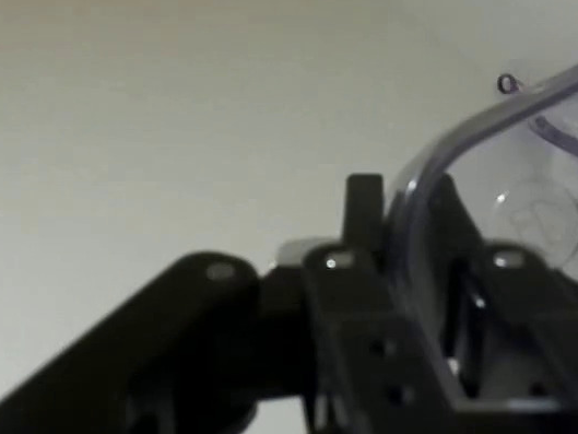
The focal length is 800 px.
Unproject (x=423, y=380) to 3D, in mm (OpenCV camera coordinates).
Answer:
(15, 19, 95)

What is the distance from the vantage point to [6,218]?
995 millimetres

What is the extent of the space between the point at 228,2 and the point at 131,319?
1291mm

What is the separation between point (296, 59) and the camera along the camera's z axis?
1.327 metres

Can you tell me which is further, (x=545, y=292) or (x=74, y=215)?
(x=74, y=215)

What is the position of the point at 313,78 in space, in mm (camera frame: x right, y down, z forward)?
(39, -231, 1317)

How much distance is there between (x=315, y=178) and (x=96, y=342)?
1.105m

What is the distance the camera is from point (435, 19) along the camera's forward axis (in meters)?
1.454

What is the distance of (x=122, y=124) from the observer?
3.727 feet

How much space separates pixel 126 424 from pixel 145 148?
1055 millimetres

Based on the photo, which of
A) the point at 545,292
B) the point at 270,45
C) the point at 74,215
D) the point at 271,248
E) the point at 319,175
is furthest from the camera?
the point at 270,45

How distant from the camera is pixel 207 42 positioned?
1276 millimetres

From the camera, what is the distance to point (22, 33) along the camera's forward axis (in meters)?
1.150

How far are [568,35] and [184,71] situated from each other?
0.646m

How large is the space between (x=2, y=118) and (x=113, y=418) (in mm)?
1052

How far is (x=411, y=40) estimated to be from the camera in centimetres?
144.5

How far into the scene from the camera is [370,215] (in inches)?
5.86

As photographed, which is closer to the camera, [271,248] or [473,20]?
[271,248]

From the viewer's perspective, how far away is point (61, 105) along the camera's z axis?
111.2cm

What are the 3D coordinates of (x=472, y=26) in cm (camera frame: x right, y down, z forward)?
(32.7, -34.1, 142.5)

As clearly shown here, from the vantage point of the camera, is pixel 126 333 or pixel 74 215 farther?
pixel 74 215

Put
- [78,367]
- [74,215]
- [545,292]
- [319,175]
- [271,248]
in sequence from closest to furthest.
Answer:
1. [78,367]
2. [545,292]
3. [74,215]
4. [271,248]
5. [319,175]

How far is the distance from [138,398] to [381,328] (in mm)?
32
